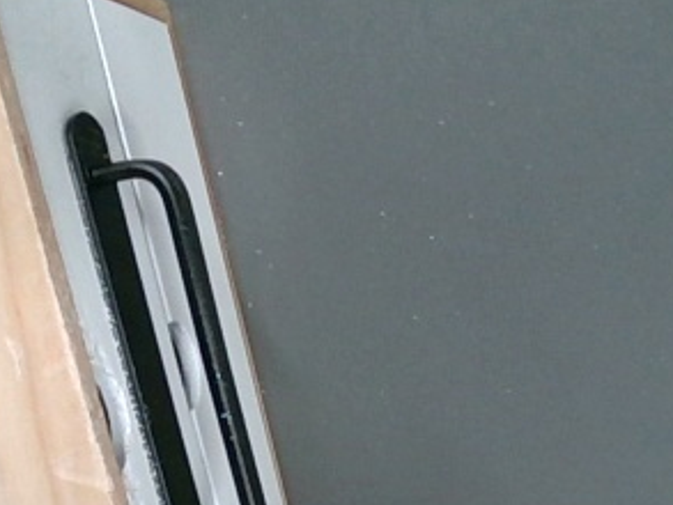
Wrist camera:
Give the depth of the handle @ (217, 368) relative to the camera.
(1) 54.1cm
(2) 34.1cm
(2) 34.1cm
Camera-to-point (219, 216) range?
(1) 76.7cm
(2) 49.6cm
(2) 49.6cm
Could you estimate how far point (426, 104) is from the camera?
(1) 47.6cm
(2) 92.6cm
(1) 47.6cm
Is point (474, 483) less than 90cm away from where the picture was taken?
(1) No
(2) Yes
(2) Yes
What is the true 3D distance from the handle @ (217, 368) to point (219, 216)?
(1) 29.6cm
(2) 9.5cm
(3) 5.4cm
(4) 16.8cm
(4) 16.8cm
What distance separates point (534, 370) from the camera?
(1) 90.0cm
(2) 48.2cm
(2) 48.2cm
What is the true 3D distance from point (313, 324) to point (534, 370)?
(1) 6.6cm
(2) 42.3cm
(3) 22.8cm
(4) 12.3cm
(4) 12.3cm
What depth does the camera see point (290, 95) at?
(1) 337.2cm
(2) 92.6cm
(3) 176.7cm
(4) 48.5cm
(4) 48.5cm
